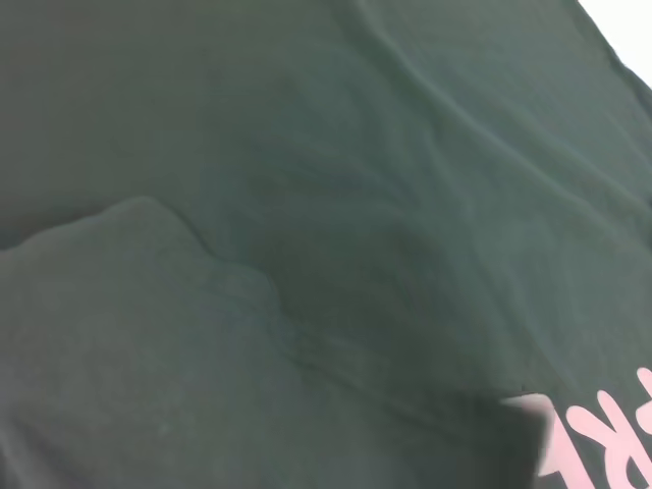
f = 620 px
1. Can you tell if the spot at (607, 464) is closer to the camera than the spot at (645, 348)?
yes
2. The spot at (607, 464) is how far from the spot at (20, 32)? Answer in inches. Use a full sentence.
The Euclidean distance from the spot at (20, 32) to the spot at (607, 464) measures 12.2 inches.
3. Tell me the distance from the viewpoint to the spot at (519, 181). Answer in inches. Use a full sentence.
The spot at (519, 181) has a depth from the camera of 13.5 inches.
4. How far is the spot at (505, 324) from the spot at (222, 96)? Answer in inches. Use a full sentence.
The spot at (222, 96) lies at a distance from the spot at (505, 324) of about 6.6 inches.
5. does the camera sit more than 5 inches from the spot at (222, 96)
yes
